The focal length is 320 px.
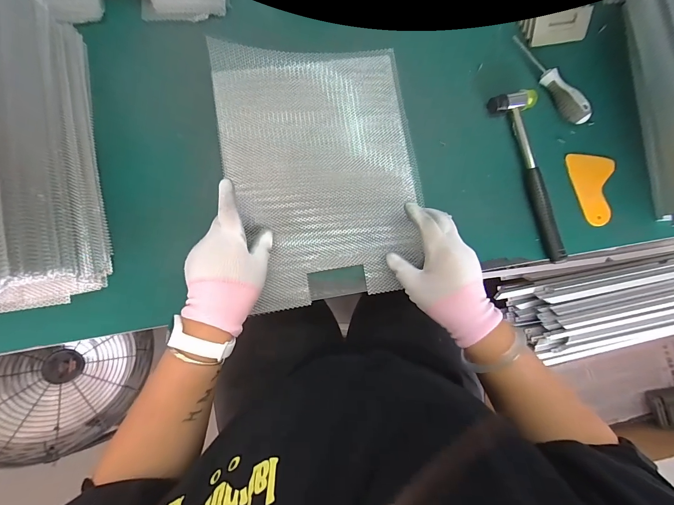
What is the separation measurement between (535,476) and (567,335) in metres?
0.464

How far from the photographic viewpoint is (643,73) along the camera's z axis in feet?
1.513

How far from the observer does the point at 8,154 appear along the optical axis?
304mm

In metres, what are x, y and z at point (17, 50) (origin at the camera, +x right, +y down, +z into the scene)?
(-0.331, -0.210, 0.337)

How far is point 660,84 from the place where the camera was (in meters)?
0.435

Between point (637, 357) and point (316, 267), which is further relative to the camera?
point (637, 357)

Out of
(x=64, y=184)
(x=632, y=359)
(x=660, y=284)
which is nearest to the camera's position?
(x=64, y=184)

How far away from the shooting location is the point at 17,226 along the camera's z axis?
29.9cm

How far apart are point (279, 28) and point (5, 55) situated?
36.1 cm

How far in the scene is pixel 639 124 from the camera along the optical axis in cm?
48.3

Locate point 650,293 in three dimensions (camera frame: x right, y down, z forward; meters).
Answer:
(0.595, 0.078, 0.617)

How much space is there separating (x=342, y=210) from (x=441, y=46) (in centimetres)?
30.4

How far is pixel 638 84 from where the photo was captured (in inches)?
18.71

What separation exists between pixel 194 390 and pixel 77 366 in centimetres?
71.6

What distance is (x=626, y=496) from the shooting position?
0.698ft

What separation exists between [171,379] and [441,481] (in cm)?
26.2

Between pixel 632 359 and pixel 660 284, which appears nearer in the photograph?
pixel 660 284

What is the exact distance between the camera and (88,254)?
383mm

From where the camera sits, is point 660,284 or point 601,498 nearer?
point 601,498

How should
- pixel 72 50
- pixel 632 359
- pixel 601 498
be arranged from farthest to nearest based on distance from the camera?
1. pixel 632 359
2. pixel 72 50
3. pixel 601 498

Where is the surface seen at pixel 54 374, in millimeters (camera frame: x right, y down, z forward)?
(-681, 295, 785)

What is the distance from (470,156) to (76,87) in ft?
1.825

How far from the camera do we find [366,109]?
1.467 ft
